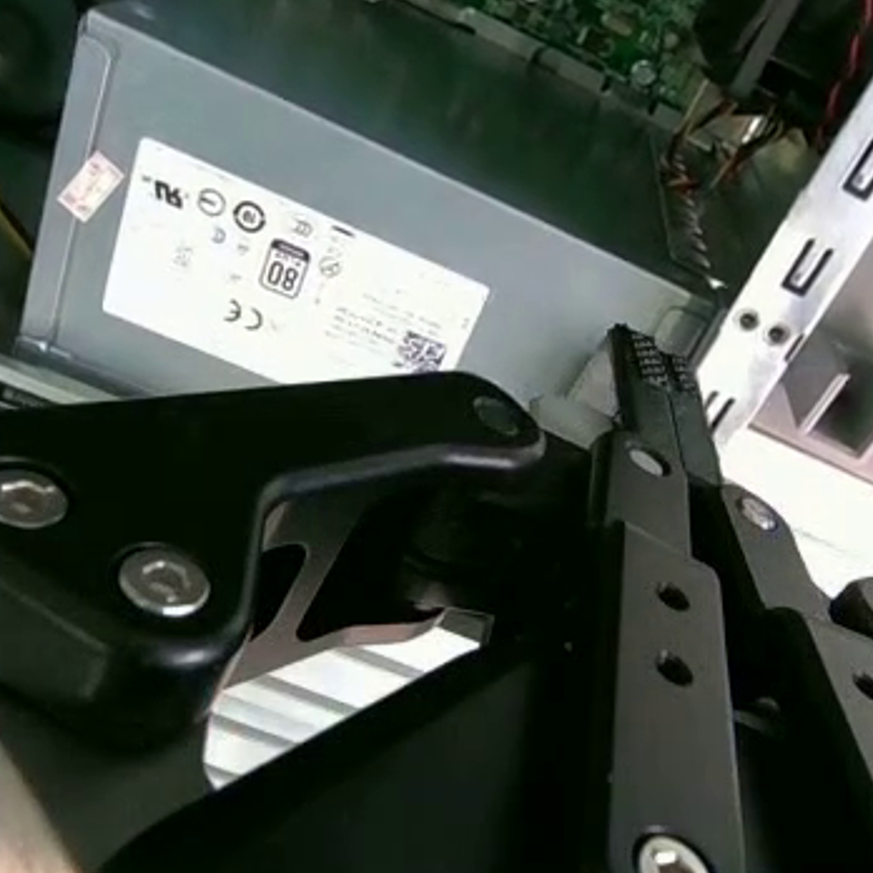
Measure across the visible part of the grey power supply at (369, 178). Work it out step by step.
Physical span: about 14.7 cm
Edge pixels: (53, 174), (655, 182)
Apparent span = sqrt((655 - 53)^2 + (182 - 174)^2) = 602 px
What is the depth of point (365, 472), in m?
0.097
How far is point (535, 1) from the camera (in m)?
0.309
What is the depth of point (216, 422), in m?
0.093
